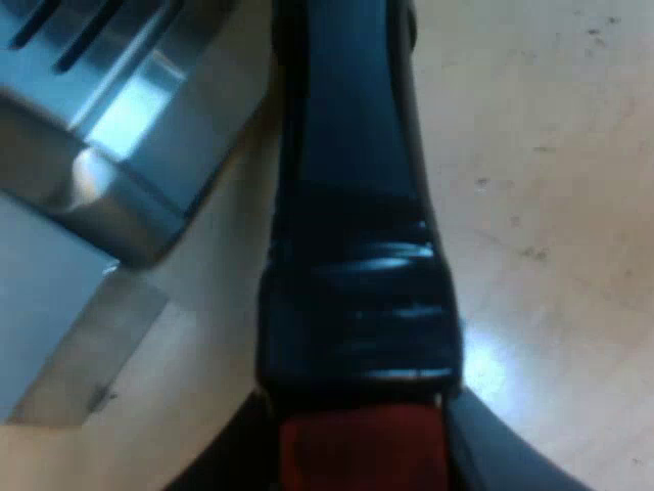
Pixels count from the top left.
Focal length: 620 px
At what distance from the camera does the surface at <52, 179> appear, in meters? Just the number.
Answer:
0.170
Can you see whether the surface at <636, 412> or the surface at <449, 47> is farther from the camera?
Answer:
surface at <449, 47>
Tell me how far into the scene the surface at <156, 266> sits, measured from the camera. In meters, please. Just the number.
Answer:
0.218
